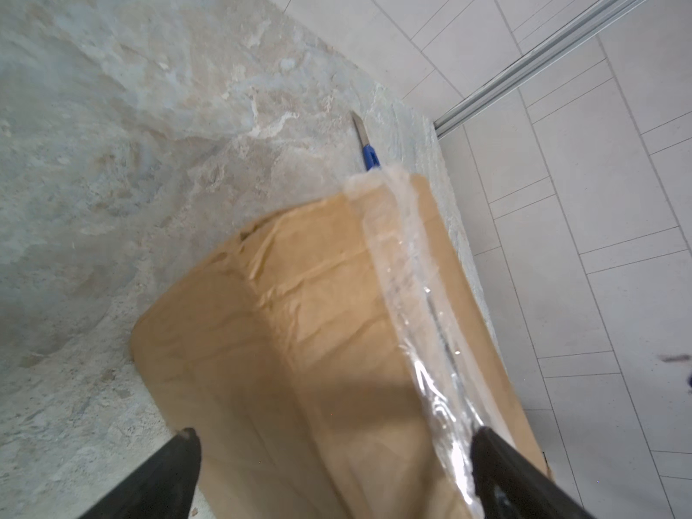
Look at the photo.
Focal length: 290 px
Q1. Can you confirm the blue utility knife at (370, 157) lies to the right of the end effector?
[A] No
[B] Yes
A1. B

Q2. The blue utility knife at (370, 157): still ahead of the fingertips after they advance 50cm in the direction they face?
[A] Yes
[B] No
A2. B

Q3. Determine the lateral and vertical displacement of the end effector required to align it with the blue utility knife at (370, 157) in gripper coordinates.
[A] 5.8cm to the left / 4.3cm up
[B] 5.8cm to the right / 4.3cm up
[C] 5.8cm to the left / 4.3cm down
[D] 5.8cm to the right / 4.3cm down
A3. B

